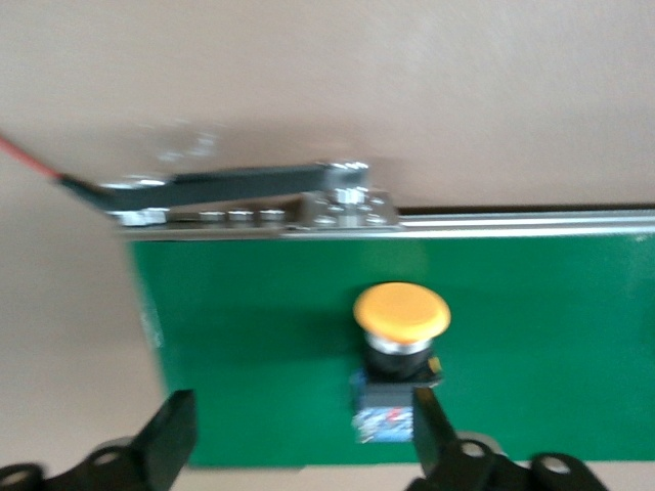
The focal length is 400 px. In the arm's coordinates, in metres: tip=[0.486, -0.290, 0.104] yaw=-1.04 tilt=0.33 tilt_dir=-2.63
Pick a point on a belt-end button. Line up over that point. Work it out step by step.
Belt-end button: at (401, 322)
Spot straight below the gripper: (311, 337)
Offset right in the picture ~ 0.042 m
Offset up in the picture ~ 0.020 m
Picture right, in the arm's axes = (cos(yaw), sin(yaw)) = (cos(-1.04), sin(-1.04)) = (0.506, -0.862)
Picture up, in the arm's axes = (-sin(yaw), cos(yaw)) = (0.862, 0.506)
Move = offset right * picture right + offset up * picture up = 0.042 * (0.506, -0.862) + 0.020 * (0.862, 0.506) = (0.038, -0.026) m
New position = tip + move = (0.486, -0.290) + (0.038, -0.026) = (0.524, -0.316) m
Length of the move = sqrt(0.038**2 + (-0.026)**2) = 0.046 m
Lined up before the move (within 0.02 m)? 0.046 >= 0.02, so no
